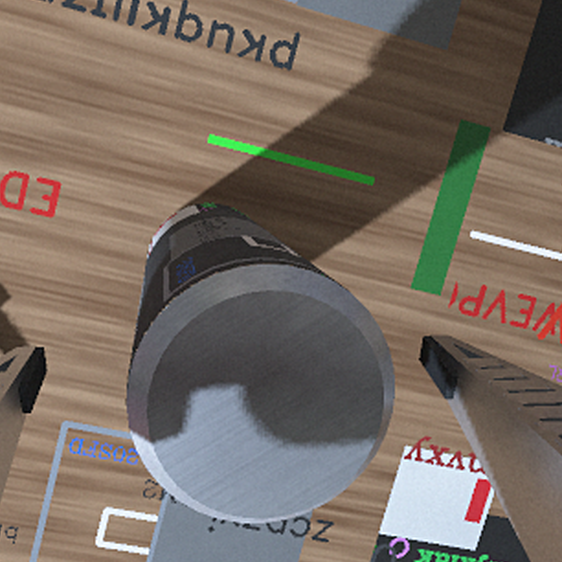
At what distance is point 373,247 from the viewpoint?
0.799 feet

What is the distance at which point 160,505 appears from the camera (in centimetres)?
25.1

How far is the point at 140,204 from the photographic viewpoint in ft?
0.706

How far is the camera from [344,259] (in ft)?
0.793

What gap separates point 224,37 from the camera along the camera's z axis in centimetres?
20.6

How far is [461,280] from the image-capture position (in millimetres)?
257

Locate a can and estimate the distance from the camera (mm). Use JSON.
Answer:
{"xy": [252, 371], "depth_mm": 99}

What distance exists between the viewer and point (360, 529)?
0.909 feet
